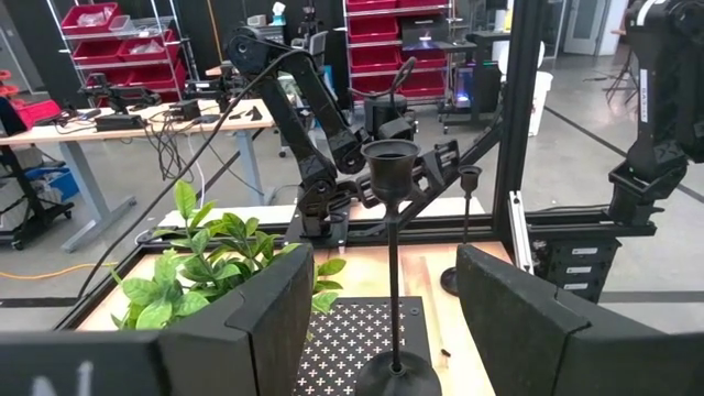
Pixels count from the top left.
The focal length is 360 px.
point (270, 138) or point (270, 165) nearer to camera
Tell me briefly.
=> Point (270, 165).
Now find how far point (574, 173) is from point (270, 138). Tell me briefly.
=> Close to 10.0ft.
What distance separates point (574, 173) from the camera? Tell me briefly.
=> I'd say 9.3ft.
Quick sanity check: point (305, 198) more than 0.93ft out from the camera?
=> yes
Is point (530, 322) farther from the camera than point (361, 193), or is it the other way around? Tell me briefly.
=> Point (361, 193) is the farther one.
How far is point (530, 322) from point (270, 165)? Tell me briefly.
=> 11.2ft
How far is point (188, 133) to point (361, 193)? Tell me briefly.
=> Around 5.5ft, point to point.
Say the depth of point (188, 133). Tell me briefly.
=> Roughly 6.4ft.
